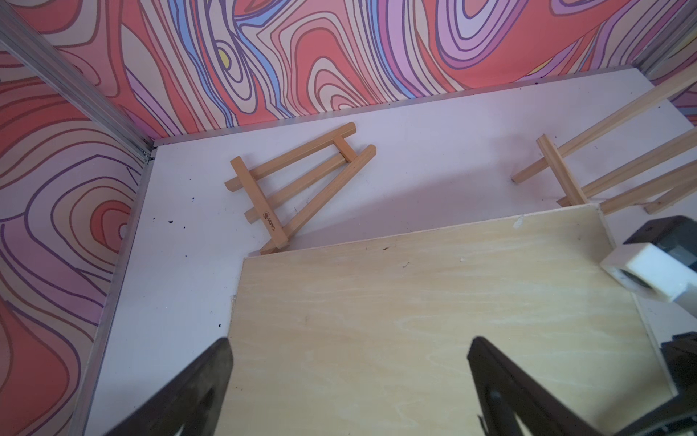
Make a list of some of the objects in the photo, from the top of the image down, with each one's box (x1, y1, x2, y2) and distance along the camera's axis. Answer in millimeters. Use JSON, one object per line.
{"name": "small wooden easel", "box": [225, 122, 376, 254], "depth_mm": 409}
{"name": "light wooden board", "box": [225, 122, 356, 191], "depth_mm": 486}
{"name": "light wooden board", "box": [537, 134, 590, 205], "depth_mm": 354}
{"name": "light wooden board", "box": [334, 136, 357, 163], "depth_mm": 467}
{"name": "light wooden board", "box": [260, 144, 376, 254], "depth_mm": 434}
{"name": "light wooden board", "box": [245, 154, 346, 223], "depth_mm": 460}
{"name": "light wooden board", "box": [231, 157, 289, 248], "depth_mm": 385}
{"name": "light wooden board", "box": [216, 205, 670, 435], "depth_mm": 275}

